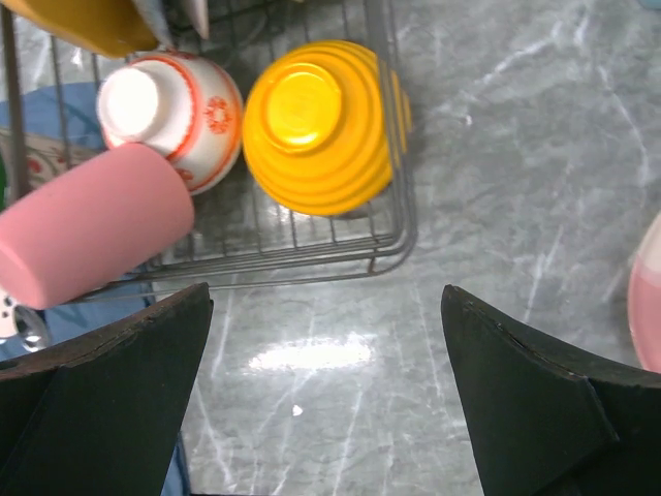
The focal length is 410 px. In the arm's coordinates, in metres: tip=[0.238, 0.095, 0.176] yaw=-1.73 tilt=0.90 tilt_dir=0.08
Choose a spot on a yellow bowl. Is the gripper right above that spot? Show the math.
Yellow bowl: pixel (315, 145)
Going straight down, the gripper lands at: (396, 267)
Offset right in the picture ≈ -0.038 m
Offset up in the picture ≈ 0.079 m
Picture right, in the arm's axes = (cos(yaw), sin(yaw)) = (cos(-1.73), sin(-1.73)) = (-0.159, -0.987)
Picture up, in the arm's axes = (-sin(yaw), cos(yaw)) = (0.987, -0.159)
Move = offset right * picture right + offset up * picture up = -0.038 * (-0.159, -0.987) + 0.079 * (0.987, -0.159) = (0.084, 0.025) m
New position = tip + move = (0.238, 0.095) + (0.084, 0.025) = (0.322, 0.120) m
Length of the move = sqrt(0.084^2 + 0.025^2) = 0.088 m
Lined up (within 0.02 m)? 0.088 >= 0.02, so no
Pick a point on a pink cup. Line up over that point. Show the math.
Pink cup: pixel (120, 207)
Going straight down, the gripper lands at: (396, 267)
Offset right in the picture ≈ -0.150 m
Offset up in the picture ≈ 0.040 m
Picture right, in the arm's axes = (cos(yaw), sin(yaw)) = (cos(-1.73), sin(-1.73)) = (-0.159, -0.987)
Picture up, in the arm's axes = (-sin(yaw), cos(yaw)) = (0.987, -0.159)
Move = offset right * picture right + offset up * picture up = -0.150 * (-0.159, -0.987) + 0.040 * (0.987, -0.159) = (0.063, 0.142) m
New position = tip + move = (0.238, 0.095) + (0.063, 0.142) = (0.301, 0.237) m
Length of the move = sqrt(0.063^2 + 0.142^2) = 0.155 m
Lined up before moving (within 0.02 m)? 0.155 >= 0.02, so no
